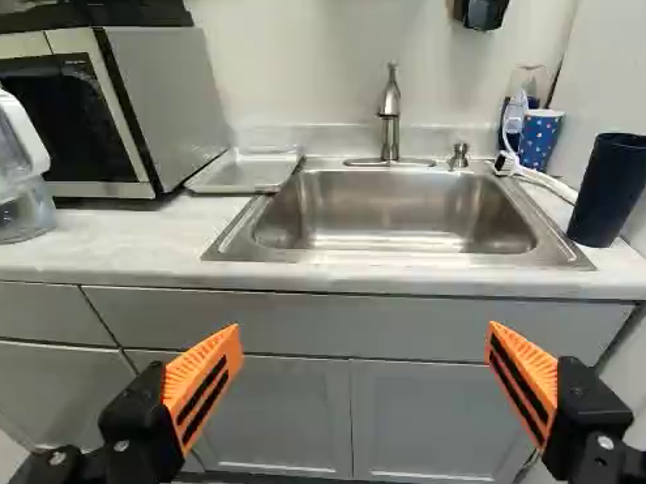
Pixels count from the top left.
Operator: Let me check the distance from the surface at (72,240) to the steel sink located at (394,214).
Robot: 72.7 cm
Operator: What's the distance to the steel sink located at (394,214) from the camera position?
Robot: 89.7 cm
Operator: Distance of the surface at (166,247) relative to the surface at (307,0)?
Robot: 69.9 cm
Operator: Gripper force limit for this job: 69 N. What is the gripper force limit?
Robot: 69 N
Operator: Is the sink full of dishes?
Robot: no, it's empty
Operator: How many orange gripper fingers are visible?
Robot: two
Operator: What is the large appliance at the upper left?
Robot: a microwave
